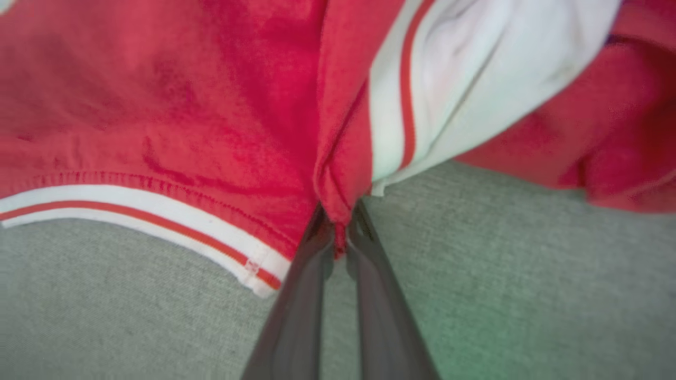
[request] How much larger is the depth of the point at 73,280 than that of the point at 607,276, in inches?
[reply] 1.4
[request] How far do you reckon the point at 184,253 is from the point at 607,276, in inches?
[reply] 5.7
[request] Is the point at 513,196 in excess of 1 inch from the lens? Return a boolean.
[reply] true
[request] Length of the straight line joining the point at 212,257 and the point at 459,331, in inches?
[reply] 3.6
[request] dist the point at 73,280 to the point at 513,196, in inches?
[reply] 7.2
